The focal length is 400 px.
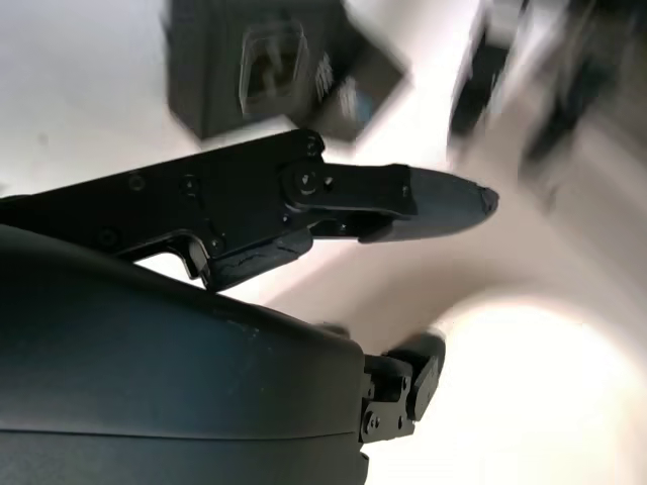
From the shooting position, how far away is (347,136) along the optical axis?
0.347 meters

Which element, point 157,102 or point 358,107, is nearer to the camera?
point 157,102

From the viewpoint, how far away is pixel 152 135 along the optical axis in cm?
24.4

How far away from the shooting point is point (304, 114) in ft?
0.900

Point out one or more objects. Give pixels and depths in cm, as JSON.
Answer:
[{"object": "lid", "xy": [350, 86], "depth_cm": 29.1}, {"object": "box", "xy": [252, 71], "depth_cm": 20.9}]

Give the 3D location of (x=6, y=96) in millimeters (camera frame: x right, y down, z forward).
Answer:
(-148, -67, 179)

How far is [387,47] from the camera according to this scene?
14.06 inches

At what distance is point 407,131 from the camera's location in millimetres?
545

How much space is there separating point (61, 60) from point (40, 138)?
4.4 centimetres

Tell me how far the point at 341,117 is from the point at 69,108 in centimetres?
18.4

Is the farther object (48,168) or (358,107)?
(358,107)

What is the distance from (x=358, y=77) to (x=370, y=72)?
12mm

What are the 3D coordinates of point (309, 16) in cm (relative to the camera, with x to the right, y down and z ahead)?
(-1.2, -12.0, 20.9)

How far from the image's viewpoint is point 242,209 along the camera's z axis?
8.1 cm

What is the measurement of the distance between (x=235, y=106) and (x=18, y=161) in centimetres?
11.4

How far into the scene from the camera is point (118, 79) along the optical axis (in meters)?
0.206

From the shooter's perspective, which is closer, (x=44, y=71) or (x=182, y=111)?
(x=44, y=71)

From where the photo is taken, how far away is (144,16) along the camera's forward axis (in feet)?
0.629
